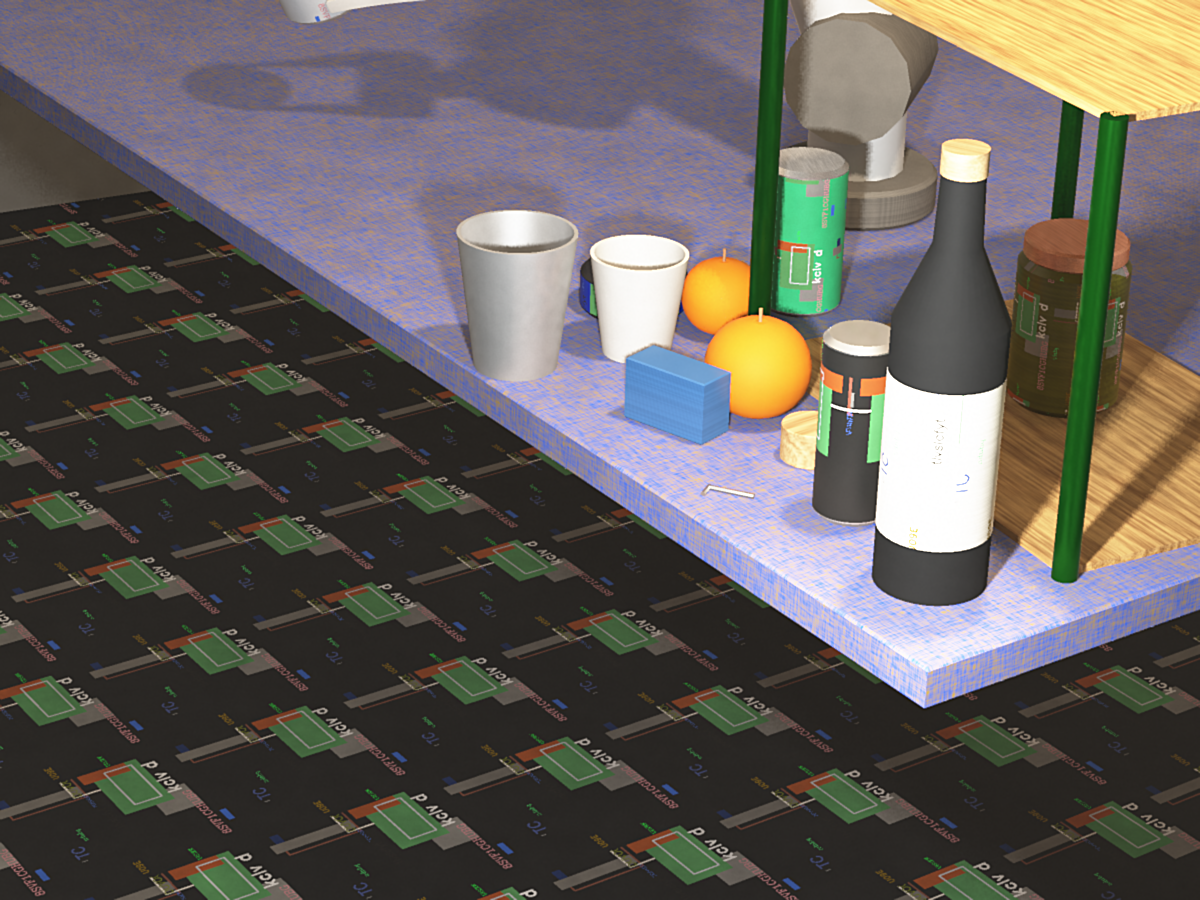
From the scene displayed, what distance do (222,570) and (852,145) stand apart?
1401 millimetres

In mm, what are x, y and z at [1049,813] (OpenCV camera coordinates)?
(490, 396, 3185)

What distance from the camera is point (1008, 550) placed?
1966 mm

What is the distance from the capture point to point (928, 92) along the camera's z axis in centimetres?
282.4

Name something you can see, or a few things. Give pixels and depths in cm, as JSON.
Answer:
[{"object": "jar", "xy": [1057, 317], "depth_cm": 210.7}, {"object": "cup", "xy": [516, 290], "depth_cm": 214.9}]

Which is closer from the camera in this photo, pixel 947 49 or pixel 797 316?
pixel 797 316

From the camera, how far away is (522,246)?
7.283 ft

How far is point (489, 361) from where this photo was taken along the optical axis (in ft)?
7.18

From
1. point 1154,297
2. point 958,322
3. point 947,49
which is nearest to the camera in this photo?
point 958,322

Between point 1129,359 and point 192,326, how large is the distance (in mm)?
2306

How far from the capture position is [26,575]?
361.0 cm

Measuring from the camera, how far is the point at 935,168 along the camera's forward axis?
8.331 ft

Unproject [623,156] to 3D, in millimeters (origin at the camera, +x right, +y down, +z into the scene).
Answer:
(21, -265, 2639)

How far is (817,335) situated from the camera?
2.29 metres

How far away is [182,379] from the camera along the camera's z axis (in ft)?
13.60

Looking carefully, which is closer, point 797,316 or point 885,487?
point 885,487

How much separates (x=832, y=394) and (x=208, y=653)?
5.389ft

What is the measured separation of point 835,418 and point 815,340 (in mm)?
311
